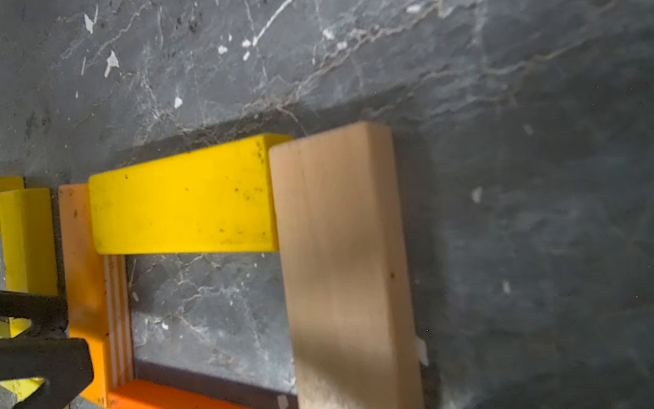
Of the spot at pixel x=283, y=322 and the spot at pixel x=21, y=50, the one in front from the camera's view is the spot at pixel x=283, y=322.
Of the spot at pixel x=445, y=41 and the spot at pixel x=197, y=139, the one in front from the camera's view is the spot at pixel x=445, y=41.
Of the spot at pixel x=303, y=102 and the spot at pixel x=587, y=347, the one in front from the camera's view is the spot at pixel x=587, y=347.
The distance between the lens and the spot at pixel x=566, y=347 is 4in.
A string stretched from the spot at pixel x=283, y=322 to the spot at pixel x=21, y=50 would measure 8in.
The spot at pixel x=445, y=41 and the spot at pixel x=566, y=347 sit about 3in from each other.
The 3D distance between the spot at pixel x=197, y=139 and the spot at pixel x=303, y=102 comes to 2in.
